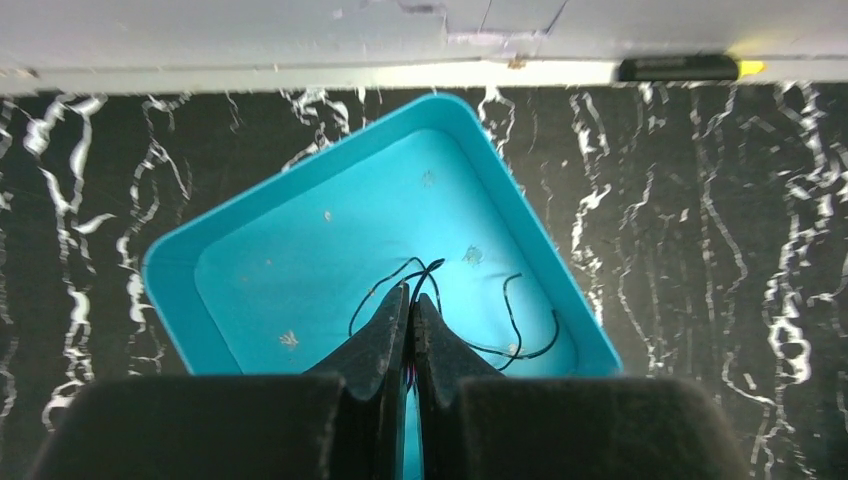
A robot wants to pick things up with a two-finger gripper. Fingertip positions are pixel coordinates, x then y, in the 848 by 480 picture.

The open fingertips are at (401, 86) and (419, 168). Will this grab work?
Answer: Yes

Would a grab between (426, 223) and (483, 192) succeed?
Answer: No

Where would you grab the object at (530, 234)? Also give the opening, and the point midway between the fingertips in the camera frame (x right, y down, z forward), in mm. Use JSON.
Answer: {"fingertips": [[383, 101], [419, 158]], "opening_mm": 39, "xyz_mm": [-8, -65, 246]}

